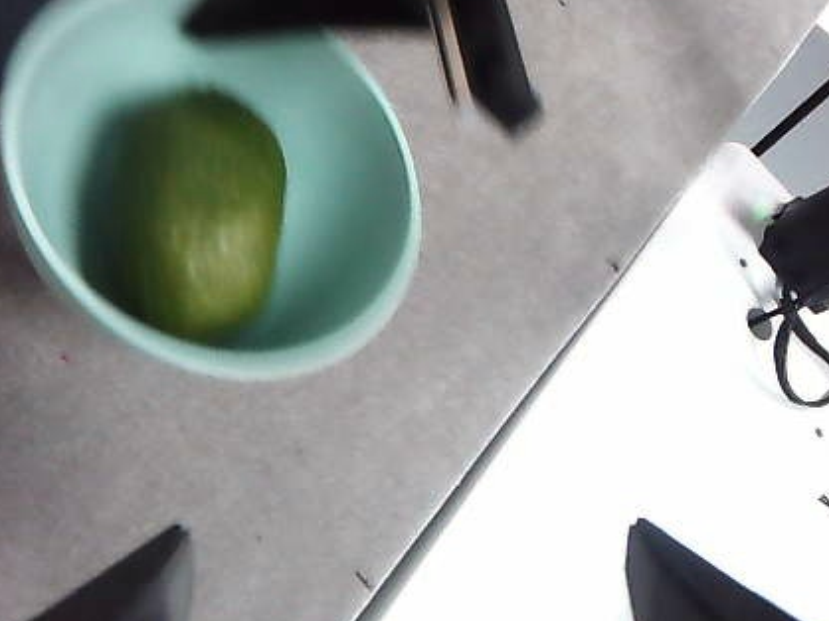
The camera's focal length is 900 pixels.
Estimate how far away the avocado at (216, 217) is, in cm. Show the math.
Actual span ≈ 5.2 cm
Edges: (113, 206), (282, 225)
Apparent span = √((282 − 113)² + (225 − 206)²) = 170 px
Distance = focal length × actual span ÷ apparent span = 900 × 5.2 ÷ 170 = 27.5 cm
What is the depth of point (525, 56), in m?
0.484
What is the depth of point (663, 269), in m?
0.482
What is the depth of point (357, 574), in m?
0.349
